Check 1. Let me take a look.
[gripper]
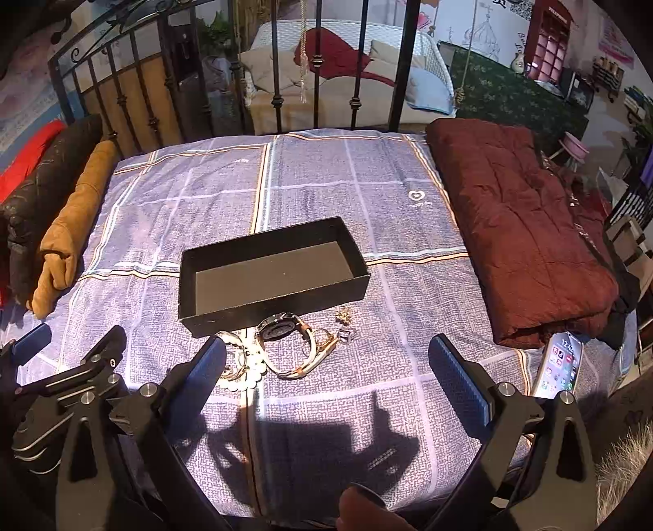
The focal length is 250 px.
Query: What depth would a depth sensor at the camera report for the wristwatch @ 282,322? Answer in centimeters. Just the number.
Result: 23.4
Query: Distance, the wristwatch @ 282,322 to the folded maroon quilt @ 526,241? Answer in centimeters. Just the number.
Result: 32.0
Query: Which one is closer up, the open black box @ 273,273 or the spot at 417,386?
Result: spot at 417,386
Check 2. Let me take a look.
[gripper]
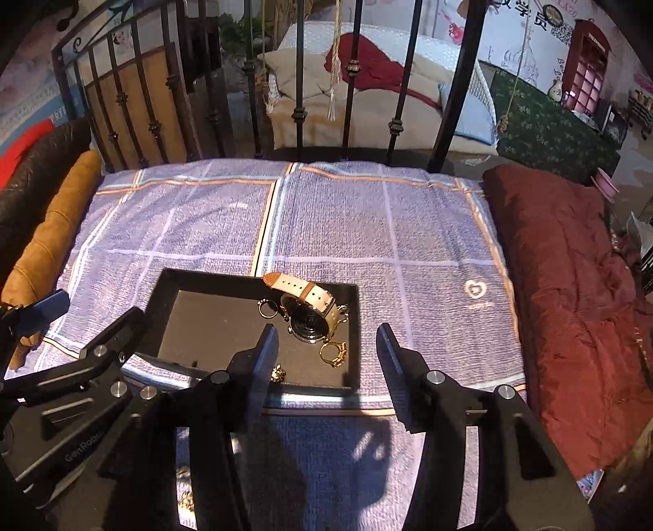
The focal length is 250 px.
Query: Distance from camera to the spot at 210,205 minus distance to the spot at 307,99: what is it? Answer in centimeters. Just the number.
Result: -69.6
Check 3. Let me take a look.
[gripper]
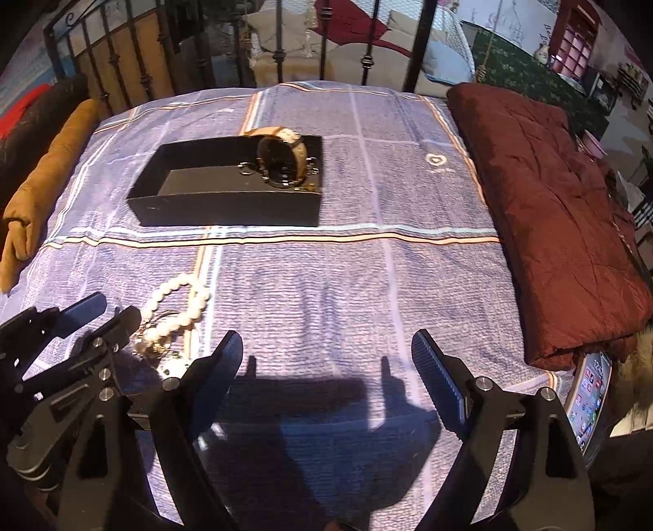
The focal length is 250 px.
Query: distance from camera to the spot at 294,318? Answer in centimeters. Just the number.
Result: 18.2
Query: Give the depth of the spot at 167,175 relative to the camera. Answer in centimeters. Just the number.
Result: 25.7
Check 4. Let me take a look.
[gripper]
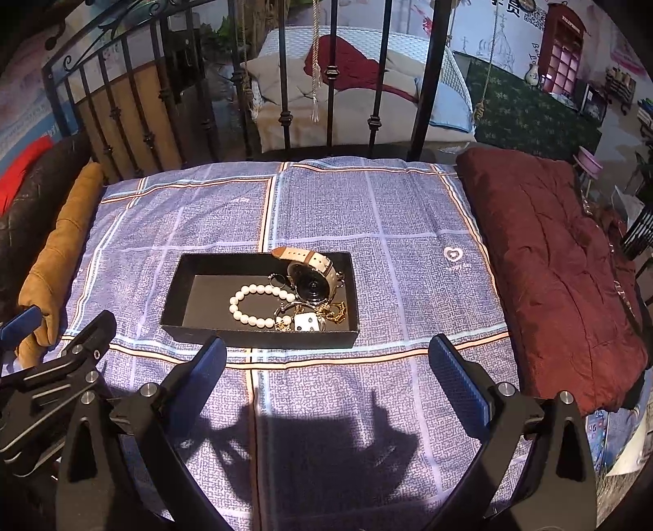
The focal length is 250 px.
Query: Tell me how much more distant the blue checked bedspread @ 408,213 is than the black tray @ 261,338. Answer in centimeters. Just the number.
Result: 14.5
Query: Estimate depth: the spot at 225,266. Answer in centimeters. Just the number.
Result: 28.3
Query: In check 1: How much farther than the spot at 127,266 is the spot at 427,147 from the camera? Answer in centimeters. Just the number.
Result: 20.2
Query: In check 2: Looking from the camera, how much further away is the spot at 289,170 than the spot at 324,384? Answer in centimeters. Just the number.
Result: 18.4
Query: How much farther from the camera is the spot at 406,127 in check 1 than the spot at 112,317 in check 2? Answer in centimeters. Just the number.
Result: 86.3
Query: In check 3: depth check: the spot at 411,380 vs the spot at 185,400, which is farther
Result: spot at 411,380
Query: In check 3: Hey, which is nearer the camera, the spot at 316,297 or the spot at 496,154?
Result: spot at 316,297
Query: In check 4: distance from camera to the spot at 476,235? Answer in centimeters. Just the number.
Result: 33.2
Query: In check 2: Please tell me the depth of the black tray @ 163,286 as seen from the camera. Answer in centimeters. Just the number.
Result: 22.0
